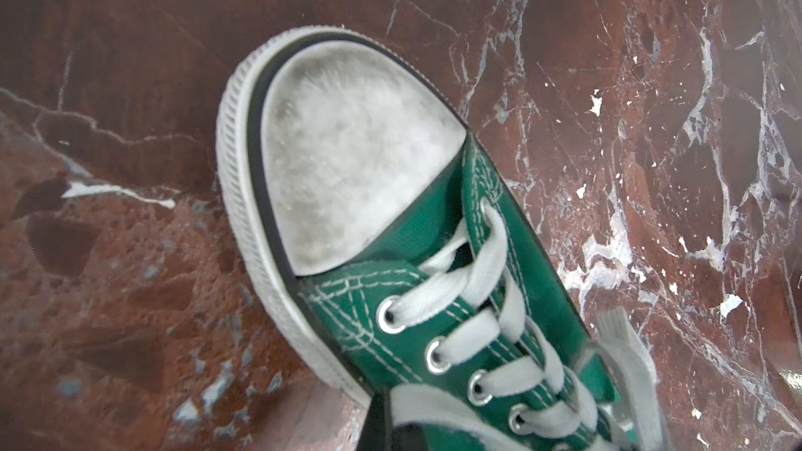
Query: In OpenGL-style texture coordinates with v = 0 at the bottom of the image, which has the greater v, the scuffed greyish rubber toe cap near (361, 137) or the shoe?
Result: the scuffed greyish rubber toe cap
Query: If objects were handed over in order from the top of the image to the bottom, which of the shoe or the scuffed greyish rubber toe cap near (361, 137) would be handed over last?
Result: the shoe
